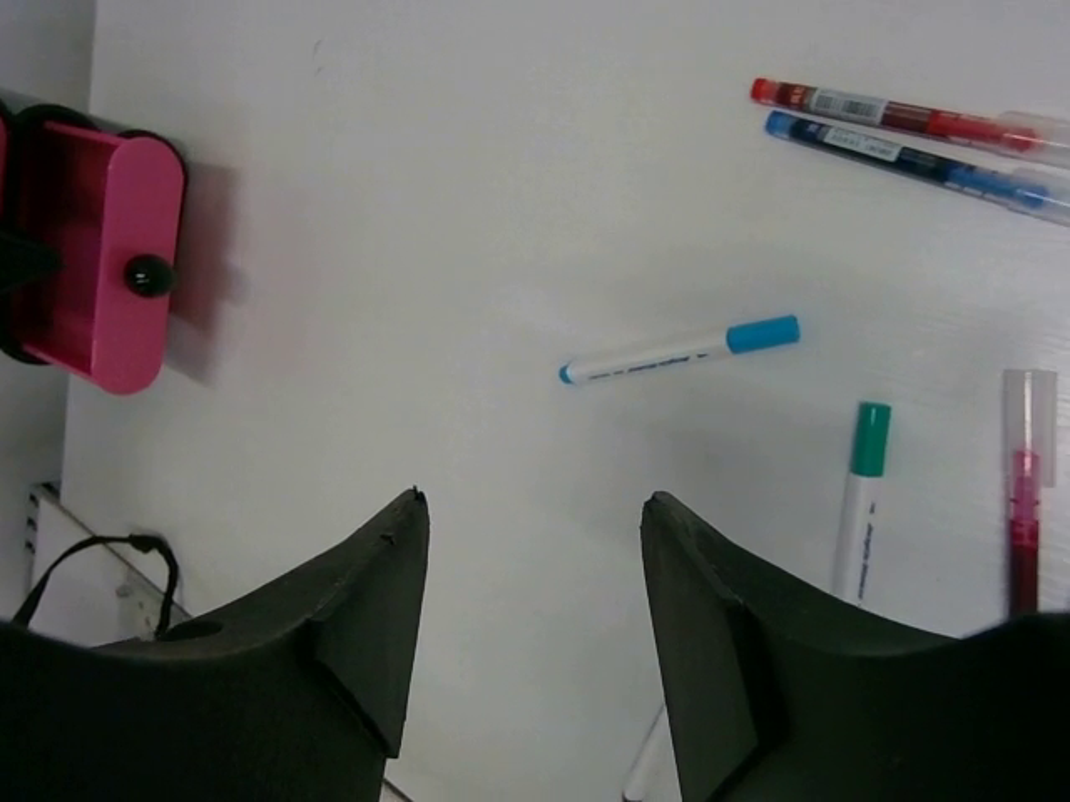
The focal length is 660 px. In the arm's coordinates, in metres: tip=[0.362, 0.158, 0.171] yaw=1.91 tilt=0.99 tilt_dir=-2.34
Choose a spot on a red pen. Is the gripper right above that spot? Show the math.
Red pen: at (1027, 388)
Spot straight below the gripper: (762, 451)
Gap right in the image ≈ 0.100 m
Gap up in the image ≈ 0.027 m
Image right, in the arm's axes = (cos(yaw), sin(yaw)) = (cos(1.91), sin(1.91)) = (-0.333, 0.943)
Image up, in the arm's axes = (-sin(yaw), cos(yaw)) = (-0.943, -0.333)
Move = gap right * image right + gap up * image up = 0.100 * (-0.333, 0.943) + 0.027 * (-0.943, -0.333) = (-0.059, 0.085) m
Goal = tip + move = (0.362, 0.158) + (-0.059, 0.085) = (0.303, 0.243) m
Distance to move = sqrt((-0.059)^2 + 0.085^2) = 0.103 m
Lined up (within 0.02 m)? 0.103 >= 0.02, so no
